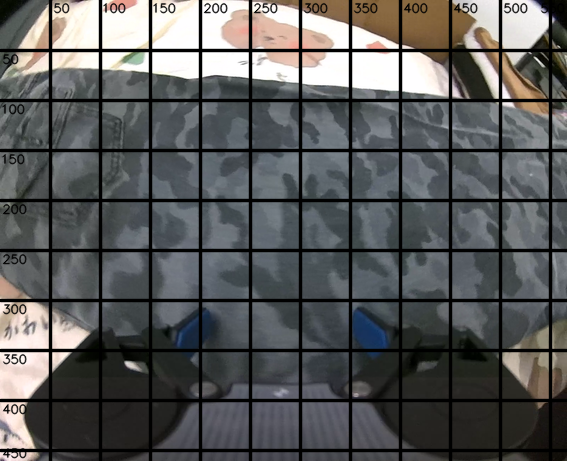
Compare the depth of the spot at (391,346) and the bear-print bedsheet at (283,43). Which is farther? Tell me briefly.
Probably the bear-print bedsheet at (283,43).
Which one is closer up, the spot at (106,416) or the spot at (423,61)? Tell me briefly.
Looks like the spot at (106,416).
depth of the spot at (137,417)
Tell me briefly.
The depth is 4.1 cm.
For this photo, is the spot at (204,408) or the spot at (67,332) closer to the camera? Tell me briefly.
It's the spot at (204,408).
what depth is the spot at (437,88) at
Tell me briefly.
The depth is 40.3 cm.
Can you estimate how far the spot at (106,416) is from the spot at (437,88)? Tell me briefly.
Roughly 63.0 cm in a straight line.
